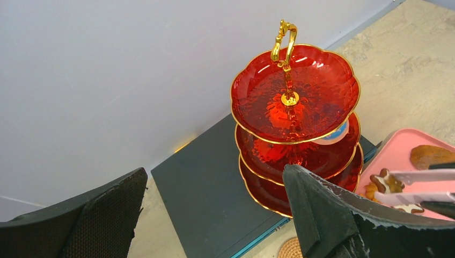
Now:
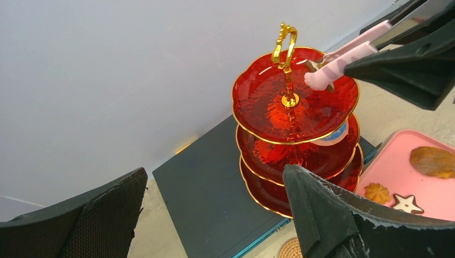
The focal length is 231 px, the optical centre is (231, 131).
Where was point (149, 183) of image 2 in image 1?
[148, 182]
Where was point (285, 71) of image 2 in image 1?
[284, 69]
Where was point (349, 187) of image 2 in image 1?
[348, 187]
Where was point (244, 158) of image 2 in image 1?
[244, 158]
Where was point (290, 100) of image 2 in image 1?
[290, 98]
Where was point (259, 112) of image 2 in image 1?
[259, 110]
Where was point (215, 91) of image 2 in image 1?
[214, 90]
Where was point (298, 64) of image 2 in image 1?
[297, 62]
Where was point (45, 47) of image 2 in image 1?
[41, 44]
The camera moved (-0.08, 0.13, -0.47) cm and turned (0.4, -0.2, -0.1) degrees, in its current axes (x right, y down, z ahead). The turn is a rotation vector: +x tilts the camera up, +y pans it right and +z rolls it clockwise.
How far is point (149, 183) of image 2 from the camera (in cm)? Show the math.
Match in image 1: (148, 182)
Lens distortion: small
Corrected for the turn = (148, 182) rotated by (-0.4, 0.2, 0.1) degrees = (149, 183)
Disparity in x = 149 - 149 = 0 px, too small to triangulate
Depth by eye ≈ 63.6 cm
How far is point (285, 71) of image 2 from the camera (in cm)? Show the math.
Match in image 1: (284, 69)
Lens distortion: small
Corrected for the turn = (284, 69) rotated by (-0.4, 0.2, 0.1) degrees = (285, 71)
Disparity in x = 285 - 285 = 0 px, too small to triangulate
Depth by eye ≈ 26.6 cm
